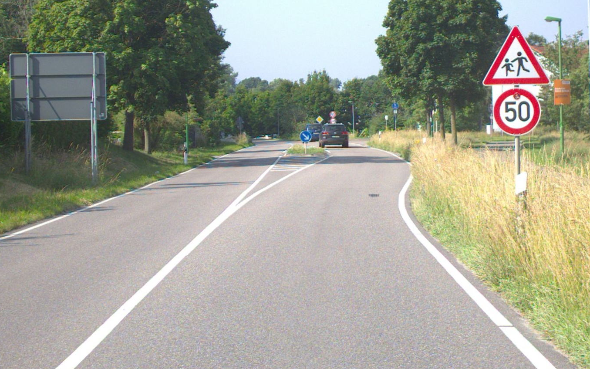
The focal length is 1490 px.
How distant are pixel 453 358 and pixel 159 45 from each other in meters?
53.7

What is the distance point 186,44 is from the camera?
69877mm

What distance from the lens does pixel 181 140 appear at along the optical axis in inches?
3074

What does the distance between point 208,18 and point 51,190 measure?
3186cm

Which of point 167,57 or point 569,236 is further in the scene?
point 167,57

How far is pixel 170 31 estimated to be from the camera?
219 feet

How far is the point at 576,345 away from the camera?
10.2 meters

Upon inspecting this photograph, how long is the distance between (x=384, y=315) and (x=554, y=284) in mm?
1418

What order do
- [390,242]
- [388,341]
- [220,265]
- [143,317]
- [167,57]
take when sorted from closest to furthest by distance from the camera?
[388,341]
[143,317]
[220,265]
[390,242]
[167,57]

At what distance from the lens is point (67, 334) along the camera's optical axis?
1097cm

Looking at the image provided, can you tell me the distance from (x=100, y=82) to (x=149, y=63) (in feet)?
72.3

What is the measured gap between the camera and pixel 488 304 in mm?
12744

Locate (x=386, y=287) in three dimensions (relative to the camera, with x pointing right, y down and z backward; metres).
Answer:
(0.87, 0.97, -14.16)

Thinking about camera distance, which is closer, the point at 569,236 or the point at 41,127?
the point at 569,236

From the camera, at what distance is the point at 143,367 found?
9.52m

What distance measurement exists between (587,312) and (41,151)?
3004 cm

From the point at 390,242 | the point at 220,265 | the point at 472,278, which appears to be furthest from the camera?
the point at 390,242

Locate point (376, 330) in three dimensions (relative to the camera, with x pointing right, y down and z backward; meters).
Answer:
(0.61, 1.08, -11.16)

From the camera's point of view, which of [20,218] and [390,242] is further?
[20,218]

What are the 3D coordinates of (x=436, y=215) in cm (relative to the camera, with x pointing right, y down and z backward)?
(232, 51, -2456)

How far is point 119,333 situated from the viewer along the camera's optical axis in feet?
36.1

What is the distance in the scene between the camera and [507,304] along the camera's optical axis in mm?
12788

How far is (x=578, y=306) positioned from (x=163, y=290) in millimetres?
4504
